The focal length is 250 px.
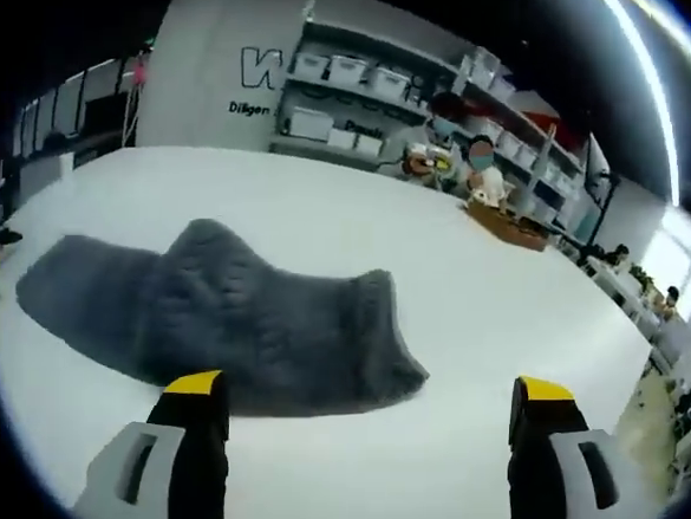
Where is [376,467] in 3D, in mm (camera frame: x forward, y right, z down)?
(140, 20, 158)

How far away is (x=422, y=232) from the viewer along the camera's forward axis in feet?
1.95

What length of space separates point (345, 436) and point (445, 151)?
1468 mm

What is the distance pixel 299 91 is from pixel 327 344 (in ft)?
8.70

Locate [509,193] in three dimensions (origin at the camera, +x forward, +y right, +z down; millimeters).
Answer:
(2740, 2179, -906)

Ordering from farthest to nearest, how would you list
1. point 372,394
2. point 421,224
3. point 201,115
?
point 201,115 → point 421,224 → point 372,394

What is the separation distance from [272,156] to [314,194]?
1.503ft

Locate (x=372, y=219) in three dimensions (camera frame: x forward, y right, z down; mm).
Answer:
(578, 63, -94)

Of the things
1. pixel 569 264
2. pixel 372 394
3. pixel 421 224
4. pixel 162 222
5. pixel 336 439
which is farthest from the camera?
pixel 569 264

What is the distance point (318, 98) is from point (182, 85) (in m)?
1.51

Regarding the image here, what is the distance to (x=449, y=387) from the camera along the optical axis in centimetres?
22.0

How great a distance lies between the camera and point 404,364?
0.711ft

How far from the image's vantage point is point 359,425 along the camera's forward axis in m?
0.17

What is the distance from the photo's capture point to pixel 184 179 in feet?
1.75

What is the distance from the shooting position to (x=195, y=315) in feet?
0.56

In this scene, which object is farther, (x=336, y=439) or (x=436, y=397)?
(x=436, y=397)

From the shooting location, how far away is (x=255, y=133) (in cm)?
228.4

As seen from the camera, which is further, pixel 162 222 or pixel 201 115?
pixel 201 115

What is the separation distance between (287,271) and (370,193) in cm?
52.5

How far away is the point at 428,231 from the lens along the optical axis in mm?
613

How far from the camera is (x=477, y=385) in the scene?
225mm

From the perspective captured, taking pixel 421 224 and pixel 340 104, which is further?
pixel 340 104

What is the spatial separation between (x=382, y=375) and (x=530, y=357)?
0.26 m
